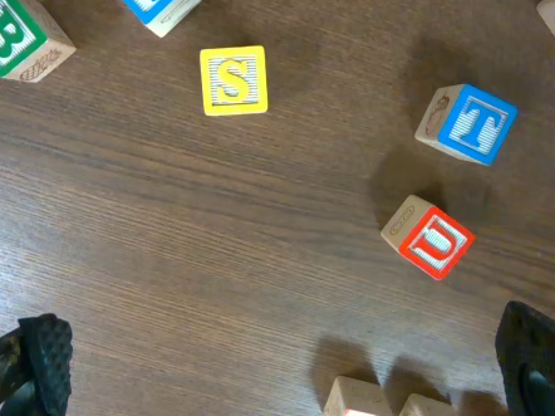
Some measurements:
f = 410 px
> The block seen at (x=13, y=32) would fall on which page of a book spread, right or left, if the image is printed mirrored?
Right
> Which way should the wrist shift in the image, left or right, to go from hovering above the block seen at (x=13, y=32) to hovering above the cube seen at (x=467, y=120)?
Right
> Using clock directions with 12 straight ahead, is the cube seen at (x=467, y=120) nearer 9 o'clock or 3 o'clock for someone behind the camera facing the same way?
3 o'clock
